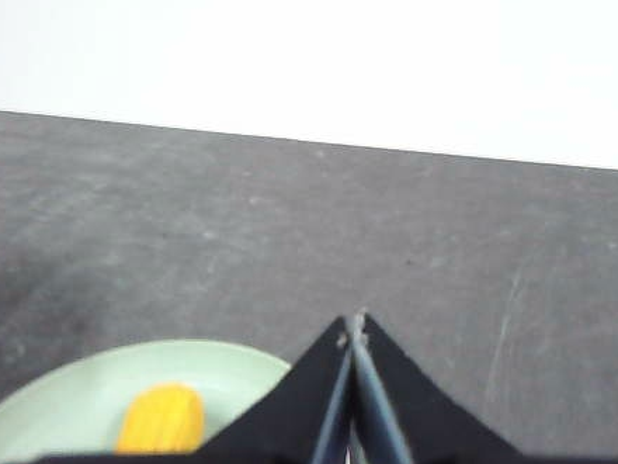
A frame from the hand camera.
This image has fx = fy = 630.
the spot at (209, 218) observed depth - 0.625 m.
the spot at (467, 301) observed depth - 0.499 m.
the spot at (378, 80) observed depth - 0.771 m.
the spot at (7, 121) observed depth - 0.871 m.
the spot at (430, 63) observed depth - 0.747 m.
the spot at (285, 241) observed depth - 0.586 m.
